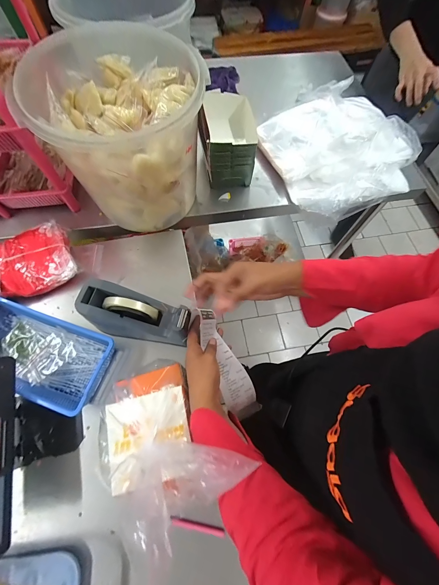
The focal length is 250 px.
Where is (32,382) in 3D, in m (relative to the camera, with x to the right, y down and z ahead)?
(-0.333, 0.160, 0.439)

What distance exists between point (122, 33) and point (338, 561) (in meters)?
0.808

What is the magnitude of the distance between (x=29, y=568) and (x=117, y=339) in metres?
0.341

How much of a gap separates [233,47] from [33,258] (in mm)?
1871

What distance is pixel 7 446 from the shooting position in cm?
35.6

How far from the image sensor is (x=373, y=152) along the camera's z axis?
0.662m

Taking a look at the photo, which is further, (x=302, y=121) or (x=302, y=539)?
(x=302, y=121)

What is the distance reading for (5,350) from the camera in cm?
45.8

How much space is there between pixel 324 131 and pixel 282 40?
1.524 m

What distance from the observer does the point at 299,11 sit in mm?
1768

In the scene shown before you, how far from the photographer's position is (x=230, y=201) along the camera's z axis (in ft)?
2.090

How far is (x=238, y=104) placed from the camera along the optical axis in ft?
2.012

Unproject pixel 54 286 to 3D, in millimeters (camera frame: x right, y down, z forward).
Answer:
(-337, -12, 503)

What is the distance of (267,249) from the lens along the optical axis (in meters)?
1.220

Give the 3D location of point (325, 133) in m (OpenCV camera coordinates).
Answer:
(0.269, -0.403, 0.624)

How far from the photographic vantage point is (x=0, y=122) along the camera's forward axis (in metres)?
0.413

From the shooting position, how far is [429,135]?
1494 millimetres

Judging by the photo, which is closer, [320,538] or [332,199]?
[320,538]

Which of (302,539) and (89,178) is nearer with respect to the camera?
(302,539)

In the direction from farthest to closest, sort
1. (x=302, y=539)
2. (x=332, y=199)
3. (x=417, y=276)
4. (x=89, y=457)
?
(x=332, y=199) → (x=89, y=457) → (x=417, y=276) → (x=302, y=539)

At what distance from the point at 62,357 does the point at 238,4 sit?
2699mm

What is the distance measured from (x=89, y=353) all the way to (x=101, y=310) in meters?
0.113

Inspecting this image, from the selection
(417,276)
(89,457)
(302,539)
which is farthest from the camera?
(89,457)
